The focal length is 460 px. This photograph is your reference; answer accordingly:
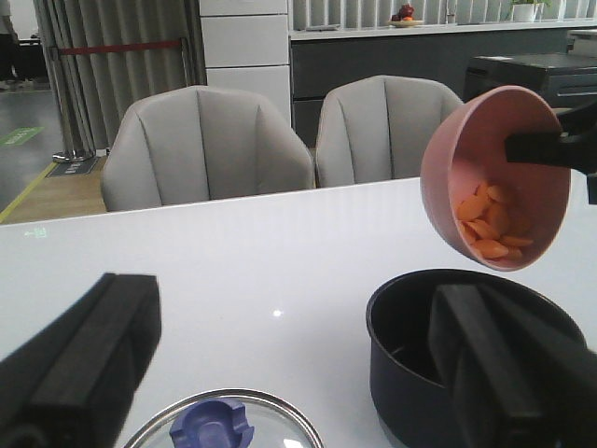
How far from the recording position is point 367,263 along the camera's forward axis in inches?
26.04

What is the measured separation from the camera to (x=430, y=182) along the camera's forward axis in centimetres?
33.5

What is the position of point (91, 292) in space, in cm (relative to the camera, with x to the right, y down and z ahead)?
(-5.0, 2.1, 11.1)

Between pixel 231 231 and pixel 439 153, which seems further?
pixel 231 231

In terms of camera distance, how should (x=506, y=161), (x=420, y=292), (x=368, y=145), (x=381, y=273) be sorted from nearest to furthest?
(x=506, y=161) → (x=420, y=292) → (x=381, y=273) → (x=368, y=145)

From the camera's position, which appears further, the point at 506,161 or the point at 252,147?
the point at 252,147

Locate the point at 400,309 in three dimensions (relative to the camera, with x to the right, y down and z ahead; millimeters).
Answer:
(102, 105, 464)

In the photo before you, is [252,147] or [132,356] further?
[252,147]

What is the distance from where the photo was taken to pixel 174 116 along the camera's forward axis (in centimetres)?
112.7

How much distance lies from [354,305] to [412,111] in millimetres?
824

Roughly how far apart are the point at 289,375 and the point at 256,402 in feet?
0.156

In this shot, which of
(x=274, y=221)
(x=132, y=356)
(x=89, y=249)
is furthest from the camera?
(x=274, y=221)

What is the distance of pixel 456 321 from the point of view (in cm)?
10.5

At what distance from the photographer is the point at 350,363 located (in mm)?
471

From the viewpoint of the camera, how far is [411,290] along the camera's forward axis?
46.3cm

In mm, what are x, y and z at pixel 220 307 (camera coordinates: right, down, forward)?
(-98, 128, 574)

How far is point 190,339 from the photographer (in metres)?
0.519

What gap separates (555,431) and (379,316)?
36.4 centimetres

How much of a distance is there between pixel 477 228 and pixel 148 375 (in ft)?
1.133

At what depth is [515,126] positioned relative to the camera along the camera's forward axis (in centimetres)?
37.9

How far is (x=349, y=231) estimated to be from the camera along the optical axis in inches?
29.82

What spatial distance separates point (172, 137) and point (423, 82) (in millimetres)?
696

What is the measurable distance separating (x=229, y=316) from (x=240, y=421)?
21.7 centimetres
